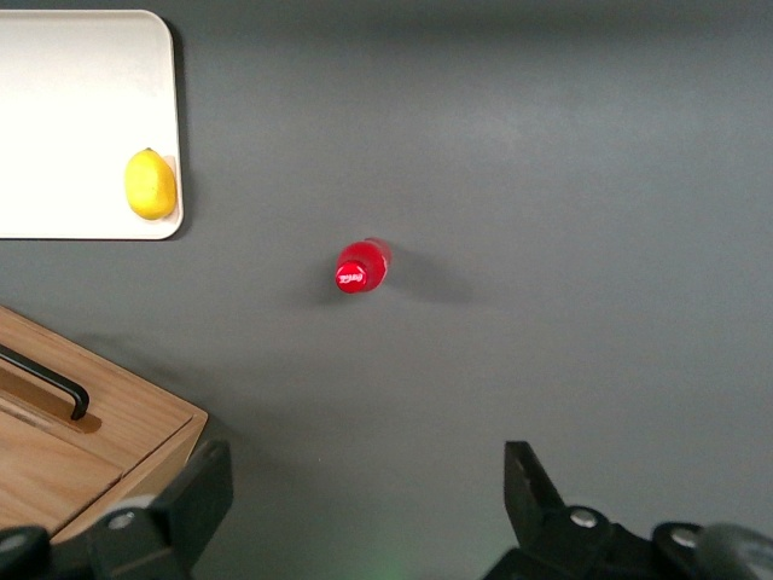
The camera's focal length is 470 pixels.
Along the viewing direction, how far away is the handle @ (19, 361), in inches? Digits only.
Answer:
19.2
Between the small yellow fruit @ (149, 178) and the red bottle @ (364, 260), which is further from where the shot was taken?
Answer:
small yellow fruit
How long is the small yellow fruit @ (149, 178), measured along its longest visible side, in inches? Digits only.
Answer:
3.3
